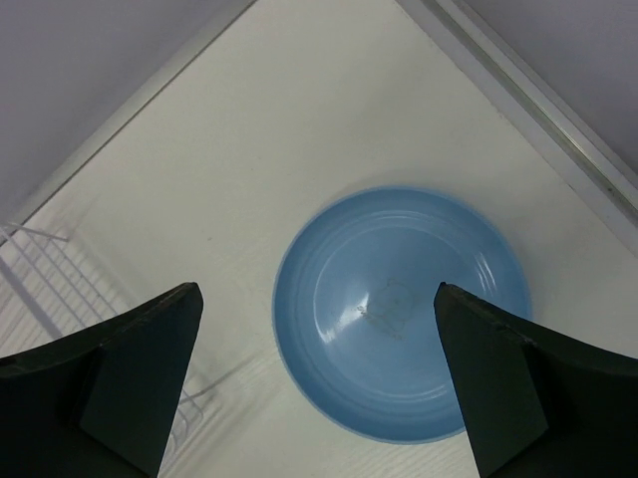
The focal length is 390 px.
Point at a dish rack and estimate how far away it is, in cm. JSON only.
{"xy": [56, 293], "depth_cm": 42.3}
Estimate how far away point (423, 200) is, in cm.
31.7
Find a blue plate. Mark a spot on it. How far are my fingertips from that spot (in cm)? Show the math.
Where the fingertips would meet: at (315, 292), depth ~ 14.9 cm
Blue plate: at (362, 273), depth ~ 33.1 cm
Forward = object depth - fingertip depth = 33.1 - 14.9 = 18.2 cm
Right of the fingertips ~ 3.9 cm
Down from the fingertips ~ 0.9 cm
Total distance = sqrt(forward**2 + right**2 + down**2) = sqrt(18.2**2 + 3.9**2 + 0.9**2) = 18.6 cm
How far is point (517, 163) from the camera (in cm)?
31.5
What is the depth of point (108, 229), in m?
0.41
